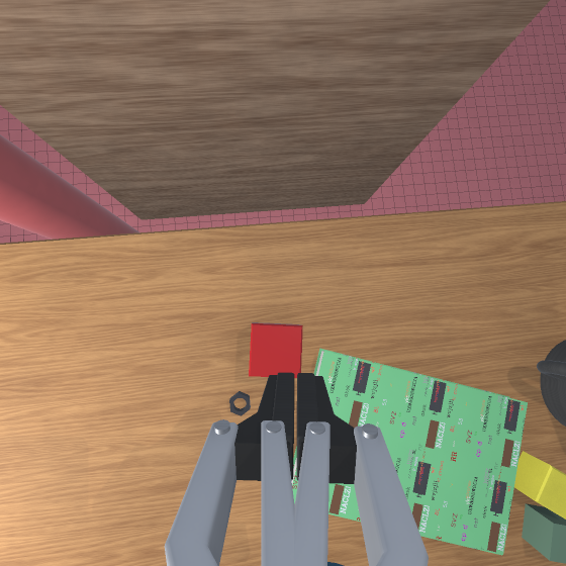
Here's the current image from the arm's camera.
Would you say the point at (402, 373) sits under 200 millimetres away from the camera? no
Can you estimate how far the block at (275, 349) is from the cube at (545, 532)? 262 millimetres
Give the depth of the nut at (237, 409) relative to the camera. 270 millimetres
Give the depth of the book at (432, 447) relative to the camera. 262 millimetres
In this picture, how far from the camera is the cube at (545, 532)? 261 millimetres
